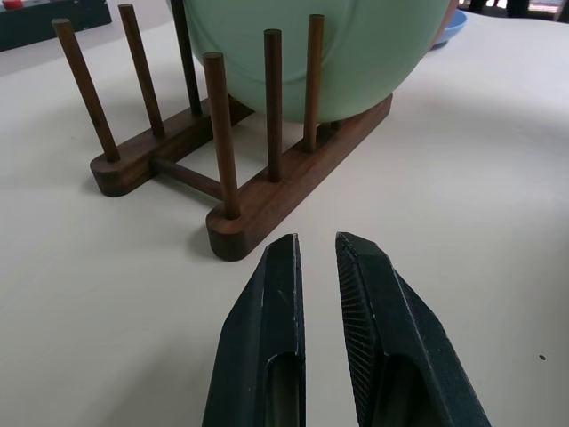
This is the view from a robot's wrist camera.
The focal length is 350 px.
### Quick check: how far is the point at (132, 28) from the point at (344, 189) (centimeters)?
14.9 cm.

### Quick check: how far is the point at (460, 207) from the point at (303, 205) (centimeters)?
9.0 cm.

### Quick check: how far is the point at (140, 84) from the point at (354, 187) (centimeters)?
14.1 cm.

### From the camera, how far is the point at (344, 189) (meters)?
0.212 m.

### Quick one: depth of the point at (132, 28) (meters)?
0.188 m.

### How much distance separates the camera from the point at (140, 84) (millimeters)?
204 mm.

